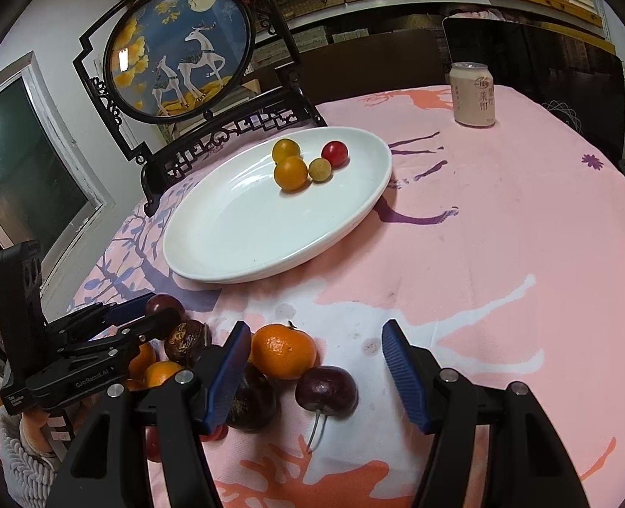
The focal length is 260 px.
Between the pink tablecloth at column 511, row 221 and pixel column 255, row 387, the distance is 21 cm.
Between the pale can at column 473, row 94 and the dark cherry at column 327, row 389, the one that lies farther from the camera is the pale can.
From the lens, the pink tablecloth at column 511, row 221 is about 16 cm away.
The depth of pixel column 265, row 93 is 42 cm.
